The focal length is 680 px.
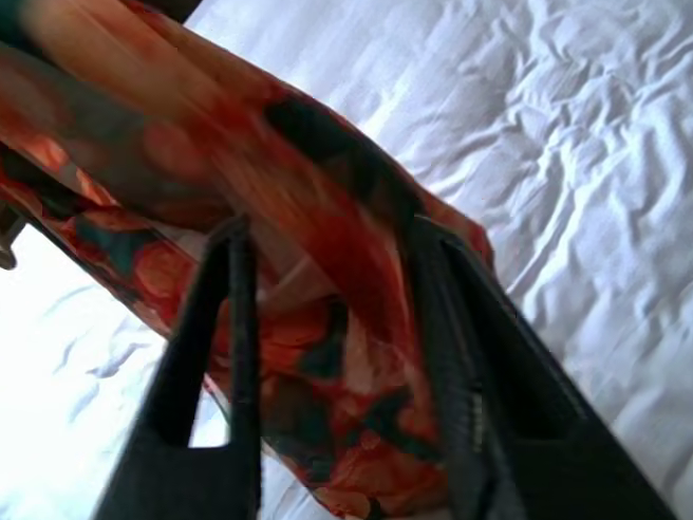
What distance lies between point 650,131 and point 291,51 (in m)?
0.417

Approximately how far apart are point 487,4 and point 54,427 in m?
0.695

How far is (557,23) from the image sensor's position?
75.5cm

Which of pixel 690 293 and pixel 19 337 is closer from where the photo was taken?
pixel 690 293

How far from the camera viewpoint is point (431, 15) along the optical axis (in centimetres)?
80.3

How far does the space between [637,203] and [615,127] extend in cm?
8.6

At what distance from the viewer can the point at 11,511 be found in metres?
0.744

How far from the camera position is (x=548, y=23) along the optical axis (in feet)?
2.486

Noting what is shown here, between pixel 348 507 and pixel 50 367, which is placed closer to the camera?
pixel 348 507

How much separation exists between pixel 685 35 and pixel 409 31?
284mm

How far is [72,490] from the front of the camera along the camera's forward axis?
0.724 meters

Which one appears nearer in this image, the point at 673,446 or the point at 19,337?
the point at 673,446

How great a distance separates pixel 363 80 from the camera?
0.798m

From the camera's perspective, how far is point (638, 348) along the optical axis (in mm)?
613

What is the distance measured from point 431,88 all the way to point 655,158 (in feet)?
0.789

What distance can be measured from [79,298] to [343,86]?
410 mm

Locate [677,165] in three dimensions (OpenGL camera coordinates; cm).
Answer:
(30.6, 8.8, -66.2)

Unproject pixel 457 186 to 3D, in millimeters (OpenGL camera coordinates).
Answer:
(113, 76, -720)

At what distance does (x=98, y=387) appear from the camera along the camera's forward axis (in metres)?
0.759

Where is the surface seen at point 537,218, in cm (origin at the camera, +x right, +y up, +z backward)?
(18.4, 4.1, -68.5)

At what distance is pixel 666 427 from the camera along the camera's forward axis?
58.5 cm
